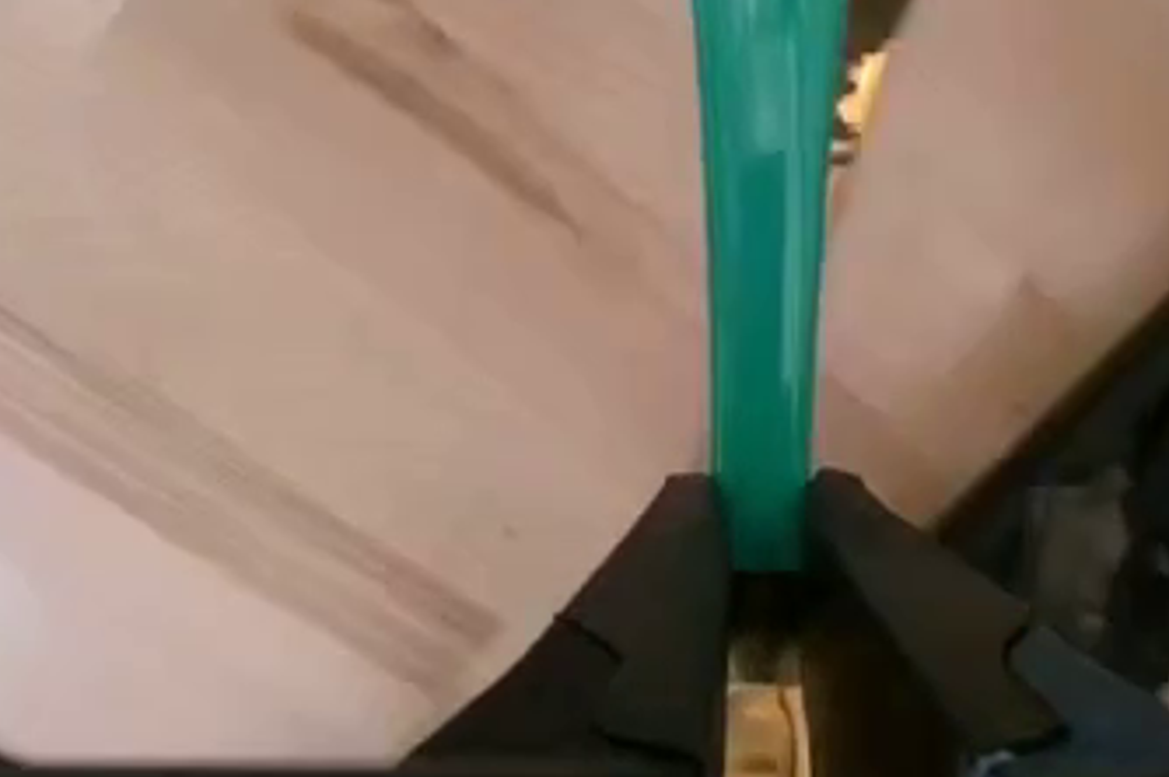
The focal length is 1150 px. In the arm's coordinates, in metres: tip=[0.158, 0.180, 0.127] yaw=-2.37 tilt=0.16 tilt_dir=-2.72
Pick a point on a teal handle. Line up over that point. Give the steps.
Teal handle: pixel (757, 491)
Going straight down, the gripper lands at: (613, 153)
Offset right in the image ≈ -0.004 m
Offset up in the image ≈ 0.011 m (measured in the arm's xy plane; from this camera angle, the point appears below the landing spot)
Image right, in the arm's axes = (cos(yaw), sin(yaw)) = (cos(-2.37), sin(-2.37)) = (-0.717, -0.697)
Image up, in the arm's axes = (-sin(yaw), cos(yaw)) = (0.697, -0.717)
Move = offset right × image right + offset up × image up = -0.004 × (-0.717, -0.697) + 0.011 × (0.697, -0.717) = (0.011, -0.005) m
Target = tip + move = (0.158, 0.180) + (0.011, -0.005) = (0.169, 0.175) m
Length of the move = √(0.011² + (-0.005)²) = 0.012 m
Lined up before the move (within 0.02 m)? 0.012 < 0.02, so yes
